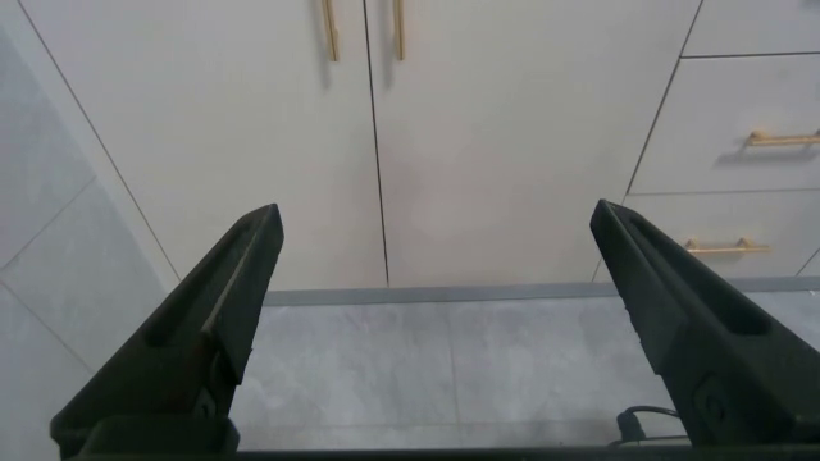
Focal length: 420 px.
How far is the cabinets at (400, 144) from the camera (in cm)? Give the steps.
Real size ≈ 99.1 cm
Edges: (103, 144), (746, 144)
Apparent size = 746 − 103 = 643 px
Depth = focal length × real size / apparent size = 420 × 99.1 / 643 = 64.7 cm
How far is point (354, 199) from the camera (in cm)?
69.2
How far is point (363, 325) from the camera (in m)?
0.92
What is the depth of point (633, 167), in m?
0.67
